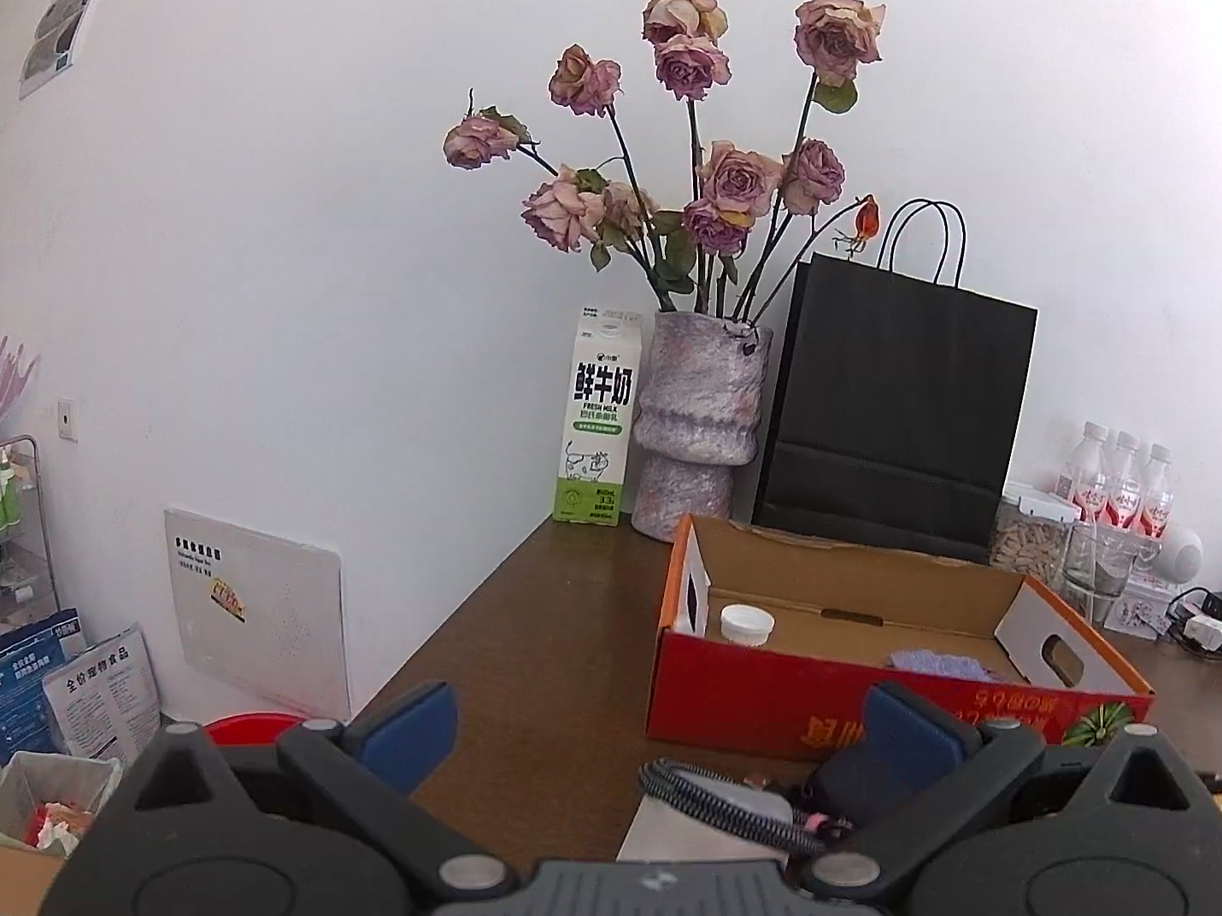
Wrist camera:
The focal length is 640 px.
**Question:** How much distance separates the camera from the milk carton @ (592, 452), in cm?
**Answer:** 65.8cm

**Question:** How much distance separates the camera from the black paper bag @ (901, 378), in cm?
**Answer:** 59.2cm

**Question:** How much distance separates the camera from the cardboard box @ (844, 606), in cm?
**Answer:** 53.5cm

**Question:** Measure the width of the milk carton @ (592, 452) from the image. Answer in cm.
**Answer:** 6.7cm

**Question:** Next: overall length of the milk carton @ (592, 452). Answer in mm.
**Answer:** 224mm

